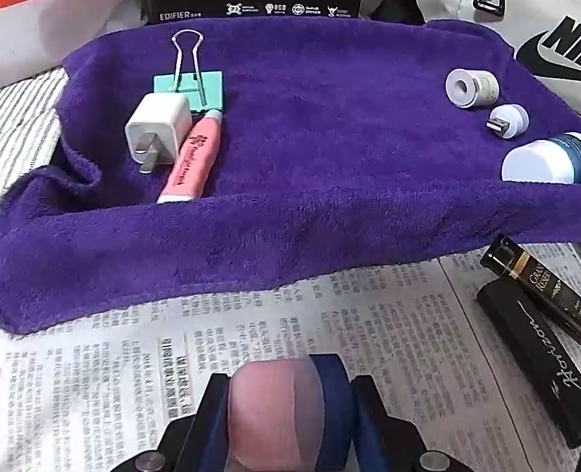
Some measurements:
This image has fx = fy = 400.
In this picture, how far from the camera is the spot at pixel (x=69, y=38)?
27.6 cm
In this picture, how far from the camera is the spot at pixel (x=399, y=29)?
29.2 cm
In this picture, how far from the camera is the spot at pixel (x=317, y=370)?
10.9 cm
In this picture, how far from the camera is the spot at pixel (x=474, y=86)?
25.1 cm
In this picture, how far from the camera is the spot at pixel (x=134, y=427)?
11.4 cm
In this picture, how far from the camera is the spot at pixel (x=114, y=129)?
20.4 cm
